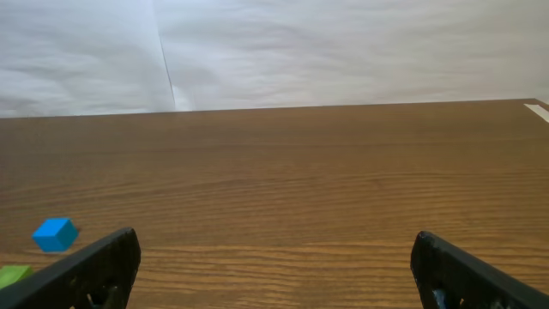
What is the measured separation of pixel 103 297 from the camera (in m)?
0.083

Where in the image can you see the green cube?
[13,275]

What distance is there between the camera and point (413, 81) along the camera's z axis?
1.958 feet

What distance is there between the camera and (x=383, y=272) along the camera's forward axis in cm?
27.4

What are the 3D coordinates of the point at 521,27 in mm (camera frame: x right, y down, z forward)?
(473, -250, 534)

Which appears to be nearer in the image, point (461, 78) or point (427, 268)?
point (427, 268)

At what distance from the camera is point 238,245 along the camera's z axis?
0.313m

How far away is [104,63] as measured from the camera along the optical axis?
0.587m

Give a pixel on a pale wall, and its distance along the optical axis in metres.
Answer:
[343, 51], 0.566 metres

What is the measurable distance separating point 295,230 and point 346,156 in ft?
0.587

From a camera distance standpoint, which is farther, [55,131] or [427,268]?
[55,131]

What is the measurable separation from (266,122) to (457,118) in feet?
1.241

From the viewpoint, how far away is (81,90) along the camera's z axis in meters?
0.620

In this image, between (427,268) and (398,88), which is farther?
(398,88)

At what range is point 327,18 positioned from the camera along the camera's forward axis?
0.532 m

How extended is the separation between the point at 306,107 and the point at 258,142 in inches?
6.95

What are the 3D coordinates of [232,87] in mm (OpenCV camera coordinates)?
(-88, -154, 611)

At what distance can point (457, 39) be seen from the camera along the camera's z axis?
1.797 feet

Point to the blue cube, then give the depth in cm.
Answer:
(56,233), 30.7 cm

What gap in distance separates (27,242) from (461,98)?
796 millimetres
